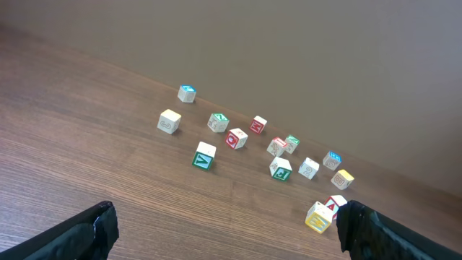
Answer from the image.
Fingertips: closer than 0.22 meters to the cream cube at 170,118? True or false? False.
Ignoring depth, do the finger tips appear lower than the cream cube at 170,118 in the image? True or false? True.
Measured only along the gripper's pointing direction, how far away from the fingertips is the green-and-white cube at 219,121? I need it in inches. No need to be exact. Approximately 15 inches.
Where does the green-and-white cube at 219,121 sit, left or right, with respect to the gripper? Left.
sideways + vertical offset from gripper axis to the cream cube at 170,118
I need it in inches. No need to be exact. Left: 4 inches, down: 4 inches.
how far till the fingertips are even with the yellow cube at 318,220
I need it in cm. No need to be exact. Approximately 19 centimeters.
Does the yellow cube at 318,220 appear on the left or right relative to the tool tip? Right.
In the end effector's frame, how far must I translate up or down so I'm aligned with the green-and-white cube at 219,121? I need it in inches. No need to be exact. Down: 5 inches.
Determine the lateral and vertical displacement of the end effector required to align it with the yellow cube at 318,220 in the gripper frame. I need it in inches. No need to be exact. Right: 5 inches, down: 8 inches.
